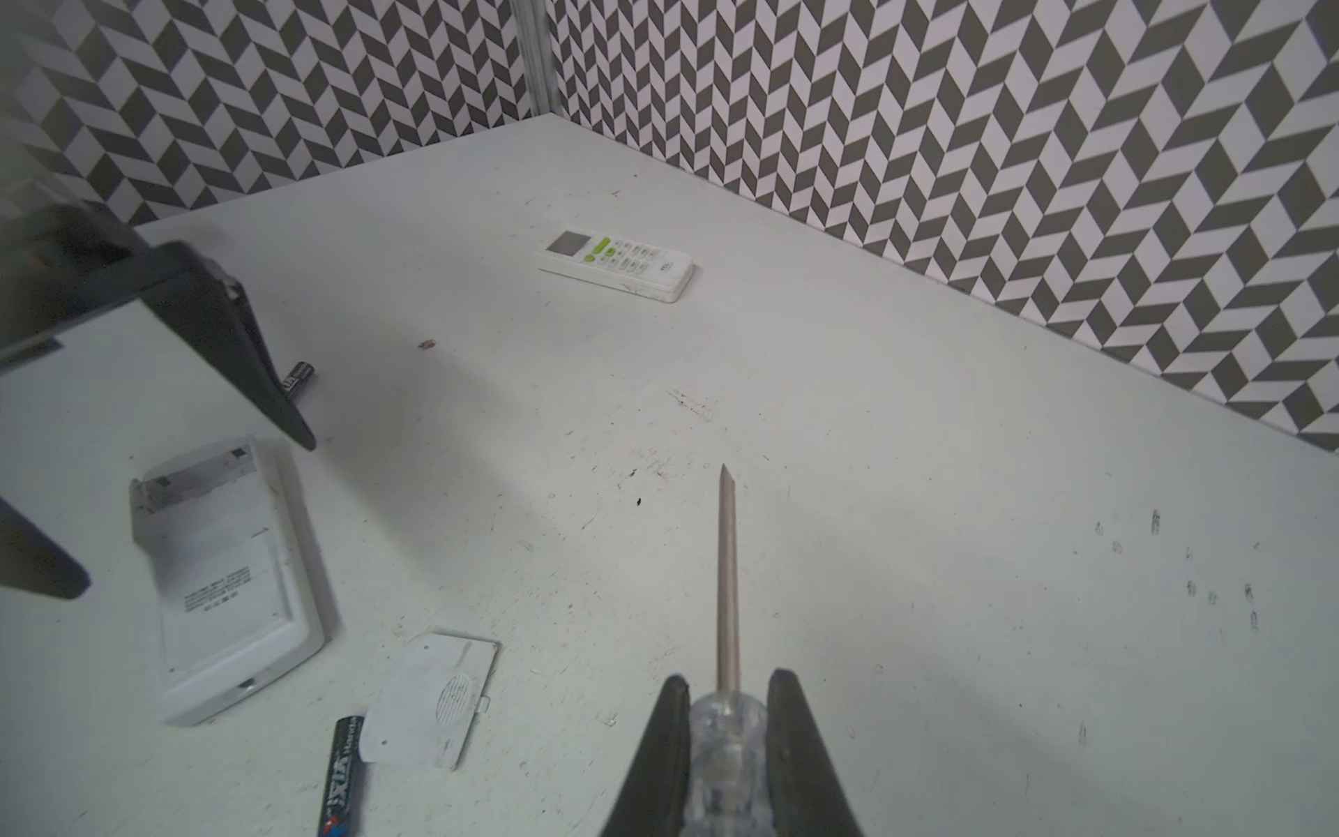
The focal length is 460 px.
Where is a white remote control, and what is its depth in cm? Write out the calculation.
Pixel: (607, 259)
Opposite edges: (545, 244), (688, 281)
Size in the image = √((688 - 545)² + (281 - 244)²) = 148 px
True size ≈ 14.9 cm
Distance from the camera = focal length · true size / size in the image = 460 · 14.9 / 148 = 46.3 cm
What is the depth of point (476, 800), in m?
0.189
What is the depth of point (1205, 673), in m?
0.233
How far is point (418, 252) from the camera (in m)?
0.448
